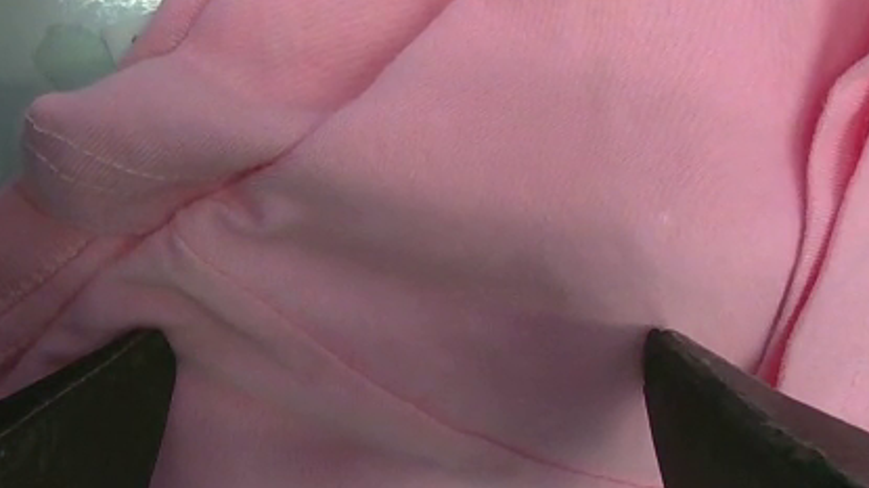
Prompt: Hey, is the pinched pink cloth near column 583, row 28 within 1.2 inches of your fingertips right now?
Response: No.

